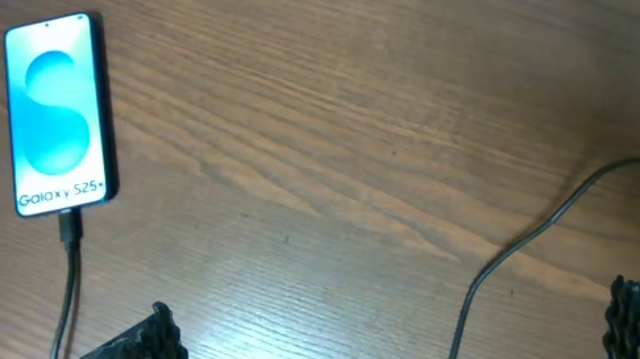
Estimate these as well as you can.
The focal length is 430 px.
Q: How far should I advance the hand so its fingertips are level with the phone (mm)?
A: 256 mm
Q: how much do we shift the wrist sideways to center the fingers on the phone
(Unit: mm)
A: Left by 254 mm
